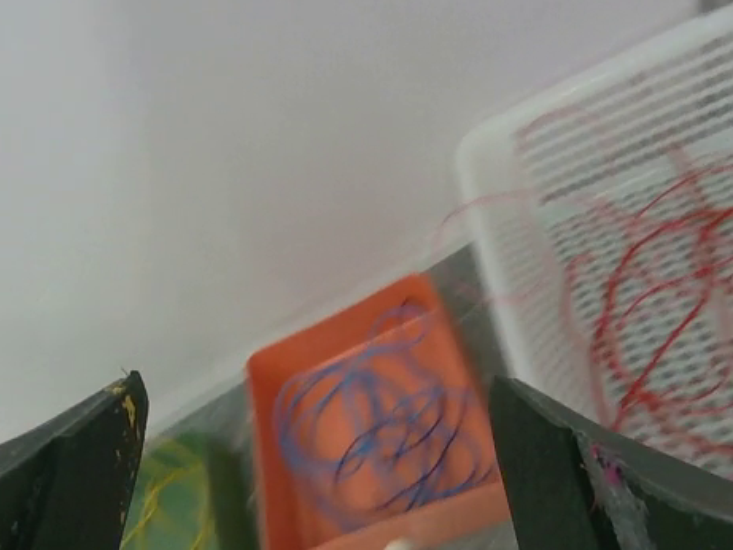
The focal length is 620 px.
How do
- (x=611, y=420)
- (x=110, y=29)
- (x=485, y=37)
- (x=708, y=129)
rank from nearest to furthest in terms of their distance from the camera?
(x=110, y=29)
(x=611, y=420)
(x=485, y=37)
(x=708, y=129)

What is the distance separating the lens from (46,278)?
0.50 m

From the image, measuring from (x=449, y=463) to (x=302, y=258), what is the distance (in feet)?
0.74

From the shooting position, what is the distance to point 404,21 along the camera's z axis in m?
0.45

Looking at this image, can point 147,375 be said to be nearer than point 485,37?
No

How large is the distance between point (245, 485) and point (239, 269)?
197mm

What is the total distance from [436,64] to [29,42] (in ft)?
0.93

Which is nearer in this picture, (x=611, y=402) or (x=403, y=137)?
(x=611, y=402)

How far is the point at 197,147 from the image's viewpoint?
468mm

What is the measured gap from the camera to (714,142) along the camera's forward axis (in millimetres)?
518

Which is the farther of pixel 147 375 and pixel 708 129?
pixel 147 375

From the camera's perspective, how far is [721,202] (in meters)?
0.49

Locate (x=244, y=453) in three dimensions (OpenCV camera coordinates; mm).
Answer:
(-116, 169, 574)

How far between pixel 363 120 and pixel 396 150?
4.5cm

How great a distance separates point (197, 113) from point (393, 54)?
0.15 metres

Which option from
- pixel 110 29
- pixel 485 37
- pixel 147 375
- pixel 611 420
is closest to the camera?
pixel 110 29

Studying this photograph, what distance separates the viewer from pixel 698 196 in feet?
1.65

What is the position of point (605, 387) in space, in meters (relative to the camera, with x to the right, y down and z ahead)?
(0.170, 0.080, 0.451)

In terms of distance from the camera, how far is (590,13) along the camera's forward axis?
49.2 centimetres

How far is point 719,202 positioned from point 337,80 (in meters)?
0.30

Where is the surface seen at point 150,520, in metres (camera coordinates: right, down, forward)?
(-0.208, 0.237, 0.574)

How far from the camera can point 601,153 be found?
20.77 inches

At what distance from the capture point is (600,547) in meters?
0.09
